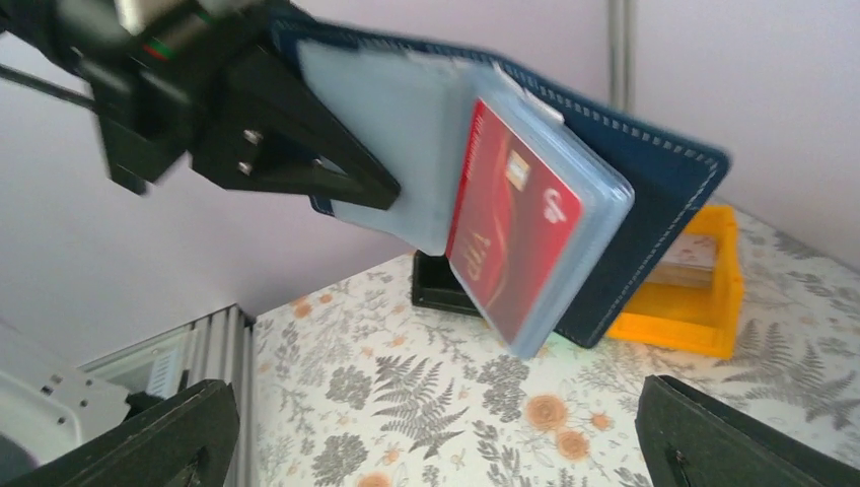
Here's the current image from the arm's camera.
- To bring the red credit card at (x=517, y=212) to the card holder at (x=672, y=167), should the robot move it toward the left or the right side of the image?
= right
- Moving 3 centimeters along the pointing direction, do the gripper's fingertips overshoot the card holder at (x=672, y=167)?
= No.
